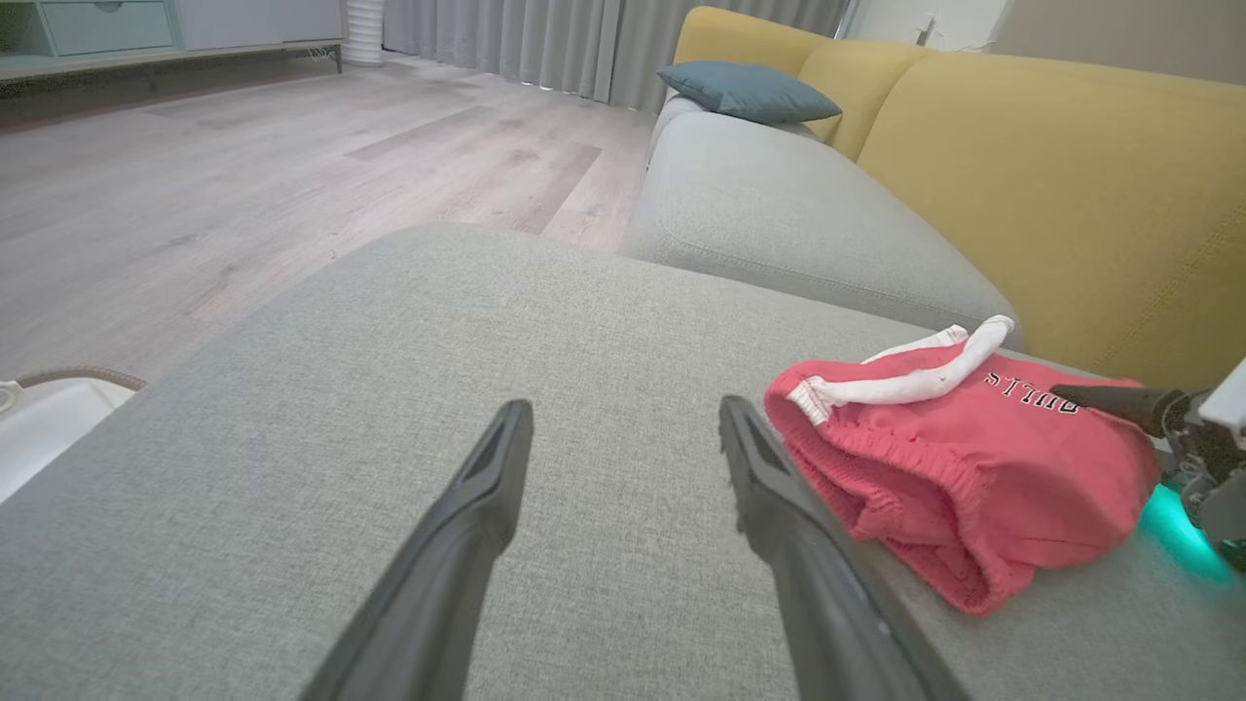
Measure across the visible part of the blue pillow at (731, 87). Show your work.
True size ≈ 64.6 cm
Edge pixels: (662, 70), (841, 114)
Size in pixels = √((841 - 662)² + (114 - 70)²) = 184 px
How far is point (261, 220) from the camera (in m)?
1.088
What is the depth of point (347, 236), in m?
1.107
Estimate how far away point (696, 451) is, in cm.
24.6
